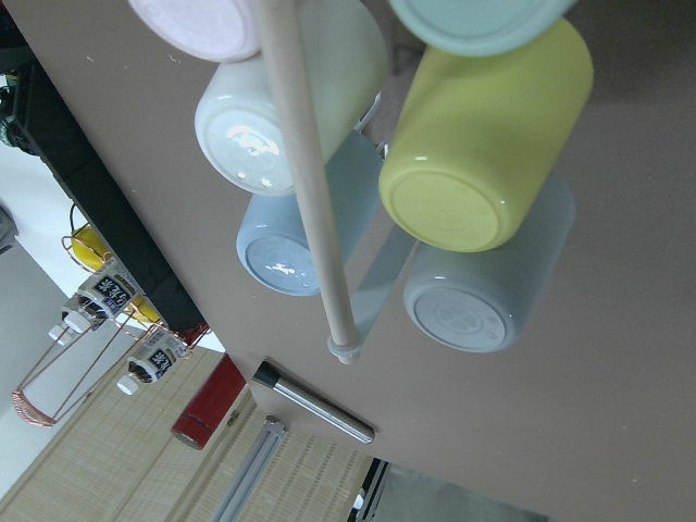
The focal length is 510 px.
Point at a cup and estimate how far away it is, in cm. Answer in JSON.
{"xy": [470, 301], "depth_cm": 22.1}
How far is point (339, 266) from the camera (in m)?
0.23
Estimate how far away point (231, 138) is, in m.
0.21
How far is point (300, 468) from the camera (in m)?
1.42
